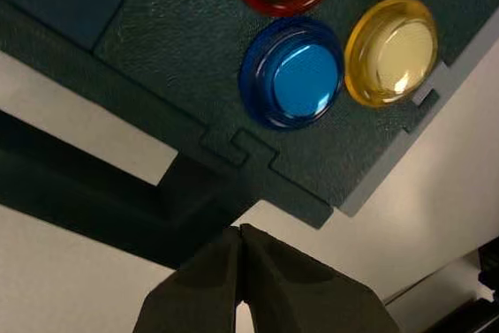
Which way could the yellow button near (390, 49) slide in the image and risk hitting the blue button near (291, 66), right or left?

left

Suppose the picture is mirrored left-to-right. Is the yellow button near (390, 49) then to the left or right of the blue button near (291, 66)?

left

